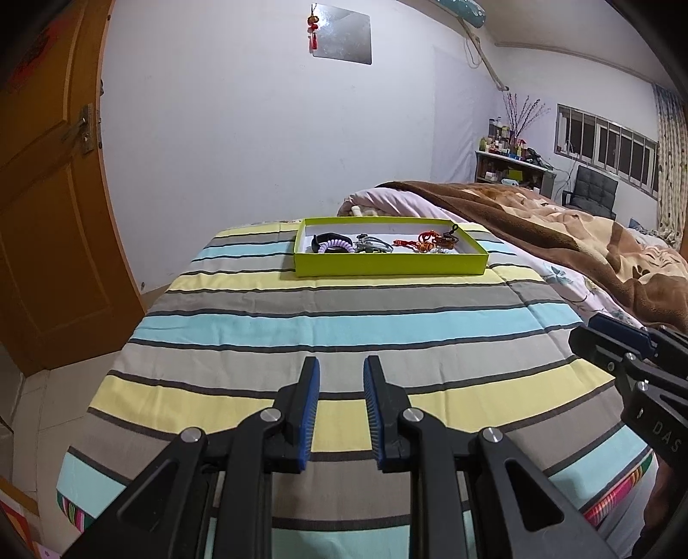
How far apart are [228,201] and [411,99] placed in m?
1.371

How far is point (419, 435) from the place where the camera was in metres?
0.067

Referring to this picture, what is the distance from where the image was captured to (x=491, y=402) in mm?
181

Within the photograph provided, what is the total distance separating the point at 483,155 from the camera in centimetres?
198.1

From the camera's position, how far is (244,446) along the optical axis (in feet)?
0.201

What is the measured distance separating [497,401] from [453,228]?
32.5cm

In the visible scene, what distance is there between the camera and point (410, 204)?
2.303 feet

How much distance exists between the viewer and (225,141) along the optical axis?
1006 millimetres

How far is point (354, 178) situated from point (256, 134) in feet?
2.152

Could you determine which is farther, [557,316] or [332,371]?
[557,316]

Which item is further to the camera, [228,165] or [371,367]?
[228,165]

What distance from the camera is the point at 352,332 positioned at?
0.846 feet

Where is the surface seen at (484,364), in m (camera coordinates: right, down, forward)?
(0.136, 0.065, 0.216)

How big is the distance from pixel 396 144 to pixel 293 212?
2.743ft

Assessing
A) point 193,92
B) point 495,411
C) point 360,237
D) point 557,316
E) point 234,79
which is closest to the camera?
point 495,411

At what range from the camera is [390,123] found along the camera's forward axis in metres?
1.409

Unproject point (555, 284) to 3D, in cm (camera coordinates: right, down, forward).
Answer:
(46.7, -2.4, 43.3)
